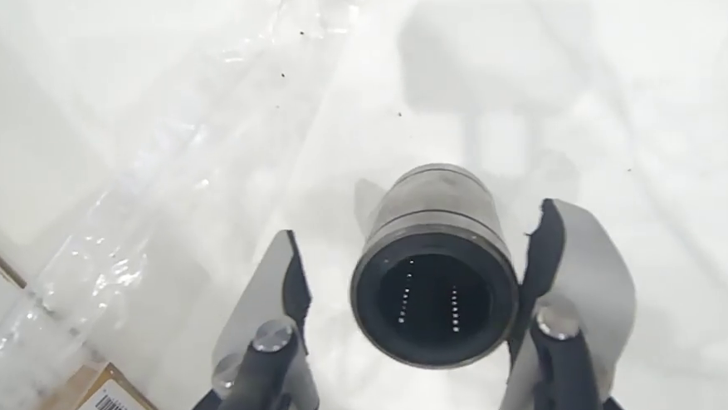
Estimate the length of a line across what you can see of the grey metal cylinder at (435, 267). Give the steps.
True size ≈ 4.7 cm
Edge pixels: (349, 293), (506, 247)
Size in the image = √((506 − 349)² + (293 − 247)²) = 164 px
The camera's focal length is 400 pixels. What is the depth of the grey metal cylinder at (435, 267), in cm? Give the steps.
Distance from the camera = focal length × true size / size in the image = 400 × 4.7 / 164 = 11.5 cm
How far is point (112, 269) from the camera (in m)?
0.213
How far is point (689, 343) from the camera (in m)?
0.194
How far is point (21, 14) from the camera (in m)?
0.162
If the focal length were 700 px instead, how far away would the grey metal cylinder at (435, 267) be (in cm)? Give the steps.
Distance from the camera = focal length × true size / size in the image = 700 × 4.7 / 164 = 20.1 cm
